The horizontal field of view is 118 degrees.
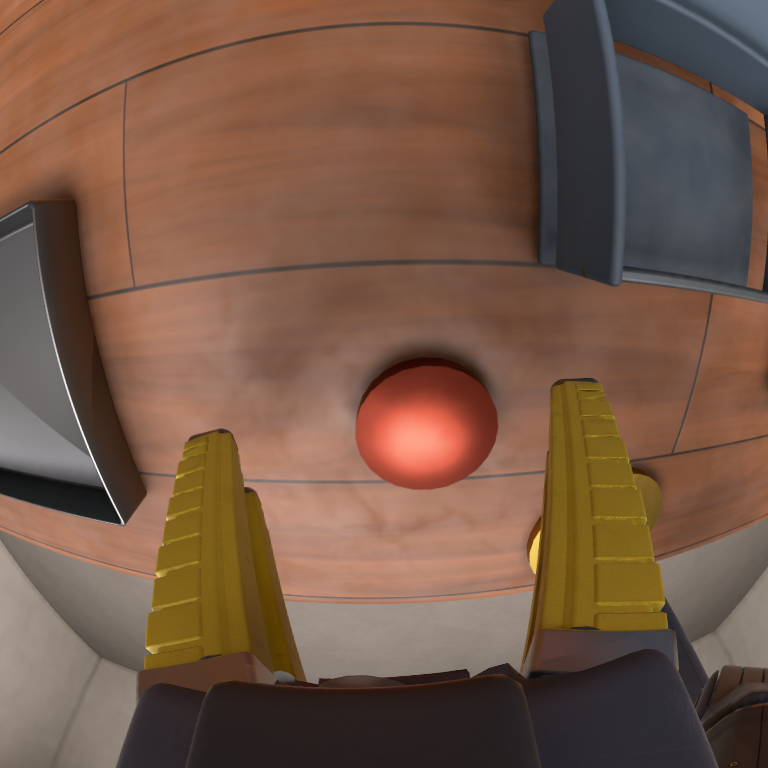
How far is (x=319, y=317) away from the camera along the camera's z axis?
6.72 inches

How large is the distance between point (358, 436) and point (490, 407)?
6.6 cm

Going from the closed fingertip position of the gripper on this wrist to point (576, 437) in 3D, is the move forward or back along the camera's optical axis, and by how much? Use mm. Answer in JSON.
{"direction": "back", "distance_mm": 49}

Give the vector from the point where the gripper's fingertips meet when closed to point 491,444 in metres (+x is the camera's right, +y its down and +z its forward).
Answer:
(0.051, 0.004, 0.039)

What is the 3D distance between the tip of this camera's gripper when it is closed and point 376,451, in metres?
0.037

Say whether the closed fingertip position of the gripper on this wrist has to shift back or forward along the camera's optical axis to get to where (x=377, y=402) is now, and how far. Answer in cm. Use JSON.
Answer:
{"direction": "forward", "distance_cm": 2.8}

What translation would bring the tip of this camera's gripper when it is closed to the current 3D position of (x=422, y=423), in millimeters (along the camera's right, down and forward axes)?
(13, -9, 26)

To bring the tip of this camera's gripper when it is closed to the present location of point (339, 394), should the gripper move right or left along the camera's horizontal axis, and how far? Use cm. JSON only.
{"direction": "left", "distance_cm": 2.7}

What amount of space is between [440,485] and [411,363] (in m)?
0.069

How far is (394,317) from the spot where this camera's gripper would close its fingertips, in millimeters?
64

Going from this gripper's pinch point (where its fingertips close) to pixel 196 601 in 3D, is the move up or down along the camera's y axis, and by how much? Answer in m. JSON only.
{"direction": "down", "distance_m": 0.019}

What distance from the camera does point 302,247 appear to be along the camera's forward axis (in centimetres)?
15.7

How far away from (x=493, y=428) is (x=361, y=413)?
6.6 cm

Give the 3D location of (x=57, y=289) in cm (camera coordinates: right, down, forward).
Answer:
(-17.0, -4.9, 13.6)

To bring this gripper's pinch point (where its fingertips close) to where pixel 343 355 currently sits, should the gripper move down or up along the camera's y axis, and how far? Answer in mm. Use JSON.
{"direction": "up", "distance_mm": 41}

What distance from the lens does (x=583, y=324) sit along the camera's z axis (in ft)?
0.560

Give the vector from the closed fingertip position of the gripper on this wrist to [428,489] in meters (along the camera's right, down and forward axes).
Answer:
(0.020, 0.030, 0.051)

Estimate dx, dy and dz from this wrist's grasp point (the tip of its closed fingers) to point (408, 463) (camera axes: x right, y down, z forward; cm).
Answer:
(0.8, 1.2, 3.5)

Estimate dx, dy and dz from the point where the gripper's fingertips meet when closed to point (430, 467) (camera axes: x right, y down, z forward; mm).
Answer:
(19, 14, 36)

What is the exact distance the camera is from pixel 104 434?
0.177 m
